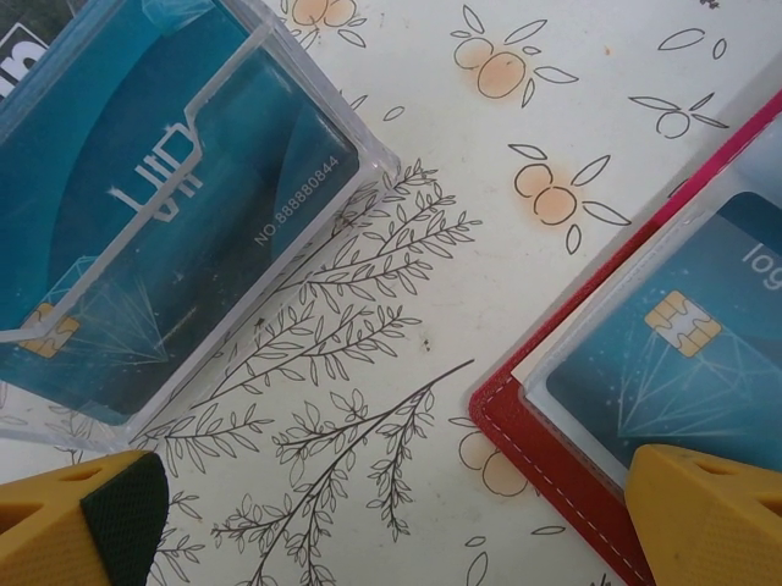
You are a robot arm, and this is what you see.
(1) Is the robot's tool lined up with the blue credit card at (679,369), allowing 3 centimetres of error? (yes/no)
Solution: No.
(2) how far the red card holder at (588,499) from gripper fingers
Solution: 4.1 centimetres.
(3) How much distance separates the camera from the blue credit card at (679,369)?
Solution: 9.4 centimetres.
